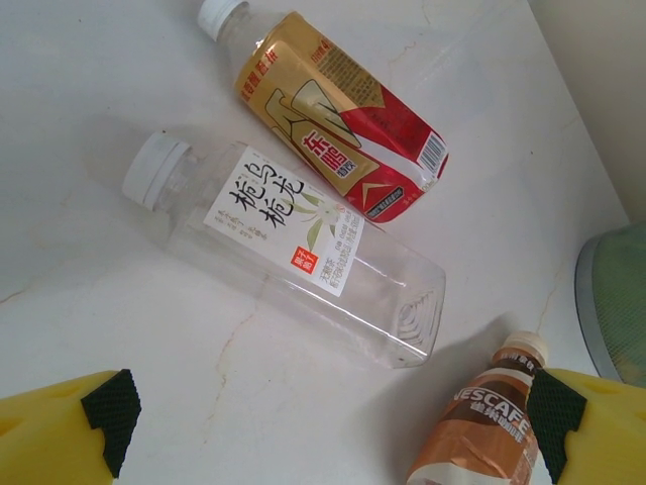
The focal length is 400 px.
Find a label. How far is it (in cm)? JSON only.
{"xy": [273, 212], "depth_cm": 20.7}
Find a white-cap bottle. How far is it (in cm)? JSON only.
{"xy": [243, 214], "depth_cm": 19.9}
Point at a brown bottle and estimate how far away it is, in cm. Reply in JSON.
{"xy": [480, 444], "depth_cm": 22.3}
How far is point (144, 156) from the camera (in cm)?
19.3
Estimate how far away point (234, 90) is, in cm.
25.6
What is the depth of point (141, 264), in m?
0.21
